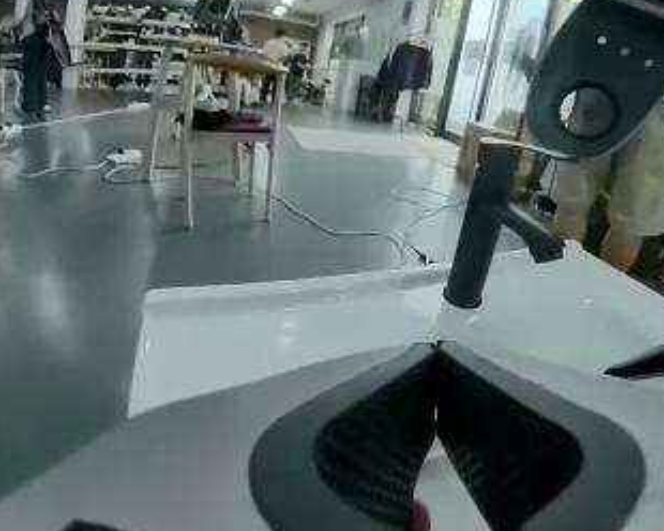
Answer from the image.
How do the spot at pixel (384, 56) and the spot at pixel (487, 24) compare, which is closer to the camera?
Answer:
Should be the spot at pixel (487, 24).
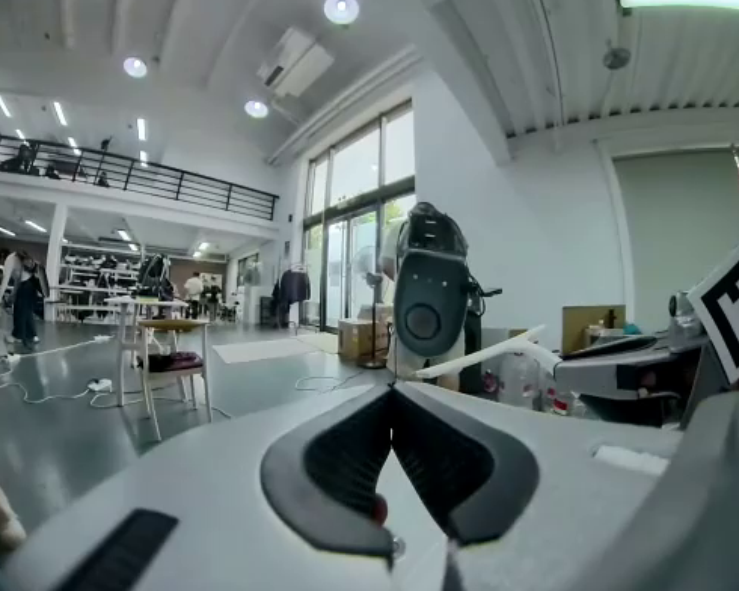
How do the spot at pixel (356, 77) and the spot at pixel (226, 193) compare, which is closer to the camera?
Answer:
Should be the spot at pixel (356, 77).
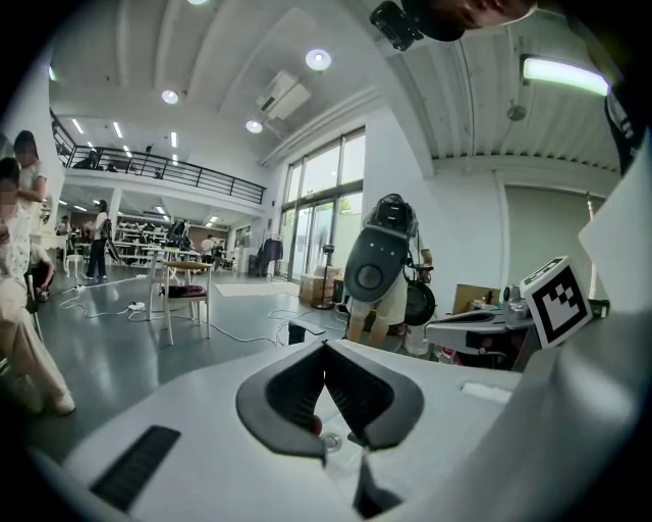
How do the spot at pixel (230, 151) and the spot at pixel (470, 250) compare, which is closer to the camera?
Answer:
Should be the spot at pixel (470, 250).
